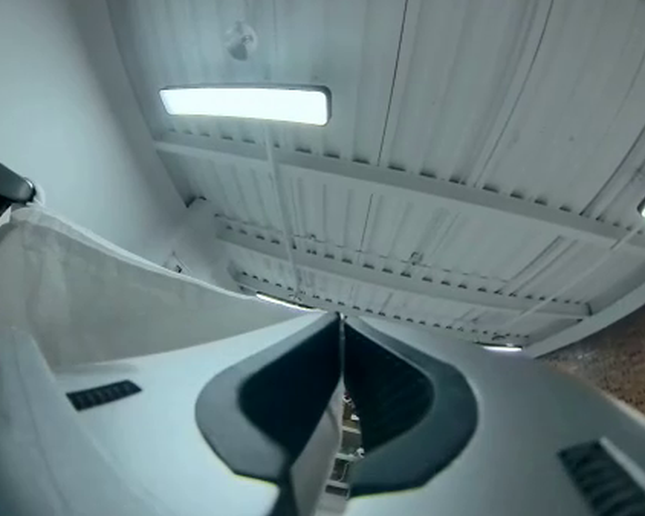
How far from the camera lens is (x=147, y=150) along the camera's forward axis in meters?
1.783

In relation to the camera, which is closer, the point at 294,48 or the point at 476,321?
the point at 294,48

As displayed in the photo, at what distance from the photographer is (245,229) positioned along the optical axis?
2.975m

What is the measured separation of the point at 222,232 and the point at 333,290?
1907mm

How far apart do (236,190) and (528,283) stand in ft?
11.464

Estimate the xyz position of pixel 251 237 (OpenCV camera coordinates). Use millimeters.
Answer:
(-965, -259, 3064)

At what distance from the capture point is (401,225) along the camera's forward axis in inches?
77.90

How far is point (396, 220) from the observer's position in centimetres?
194.7

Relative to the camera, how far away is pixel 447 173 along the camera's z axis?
1.386 meters

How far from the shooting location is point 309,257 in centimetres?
290.1

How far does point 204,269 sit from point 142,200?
1264 millimetres

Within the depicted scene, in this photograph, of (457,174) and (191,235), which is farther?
(191,235)

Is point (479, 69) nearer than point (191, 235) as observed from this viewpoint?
Yes

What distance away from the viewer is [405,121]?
1.177 metres

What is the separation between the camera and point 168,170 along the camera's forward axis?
6.974ft

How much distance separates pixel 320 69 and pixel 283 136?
1.997ft

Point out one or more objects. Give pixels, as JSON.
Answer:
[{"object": "cloth", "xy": [80, 275]}]

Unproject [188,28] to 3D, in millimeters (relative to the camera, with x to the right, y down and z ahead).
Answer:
(-992, -1510, 967)
